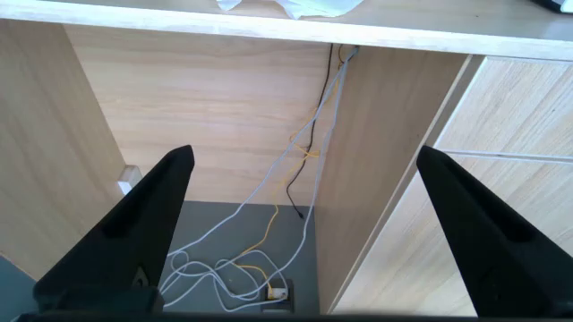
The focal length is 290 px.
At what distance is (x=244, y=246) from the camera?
44.45 inches

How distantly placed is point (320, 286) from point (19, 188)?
34.20 inches

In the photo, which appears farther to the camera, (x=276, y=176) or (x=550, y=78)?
(x=276, y=176)

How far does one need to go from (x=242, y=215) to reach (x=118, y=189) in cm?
45.8

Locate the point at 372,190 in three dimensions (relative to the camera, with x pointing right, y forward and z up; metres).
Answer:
(0.156, 0.560, -0.044)

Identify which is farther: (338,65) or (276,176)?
(276,176)

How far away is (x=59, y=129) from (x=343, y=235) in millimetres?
775

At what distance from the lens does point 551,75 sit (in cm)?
28.6

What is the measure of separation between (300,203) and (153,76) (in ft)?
2.357

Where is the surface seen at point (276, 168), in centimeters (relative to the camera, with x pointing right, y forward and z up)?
(-4.5, 109.7, -0.8)

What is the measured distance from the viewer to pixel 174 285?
103.5cm

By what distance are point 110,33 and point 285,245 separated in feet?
2.864

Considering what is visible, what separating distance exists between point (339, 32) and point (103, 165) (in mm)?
947

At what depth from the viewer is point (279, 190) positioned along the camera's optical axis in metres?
1.191

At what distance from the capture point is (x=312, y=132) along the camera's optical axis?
0.969 meters

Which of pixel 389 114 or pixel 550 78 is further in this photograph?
pixel 389 114

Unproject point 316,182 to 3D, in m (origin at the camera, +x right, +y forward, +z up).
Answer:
(0.107, 1.137, -0.062)

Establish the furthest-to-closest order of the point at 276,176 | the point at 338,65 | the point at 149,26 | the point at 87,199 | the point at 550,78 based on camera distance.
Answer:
the point at 276,176 → the point at 87,199 → the point at 338,65 → the point at 550,78 → the point at 149,26

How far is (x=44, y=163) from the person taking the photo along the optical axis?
2.337ft

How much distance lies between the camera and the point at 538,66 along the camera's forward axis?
0.278 meters

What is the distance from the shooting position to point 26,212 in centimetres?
67.9

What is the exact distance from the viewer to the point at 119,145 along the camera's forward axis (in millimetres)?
1036

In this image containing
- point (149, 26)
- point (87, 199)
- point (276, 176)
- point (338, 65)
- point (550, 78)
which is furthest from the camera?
point (276, 176)
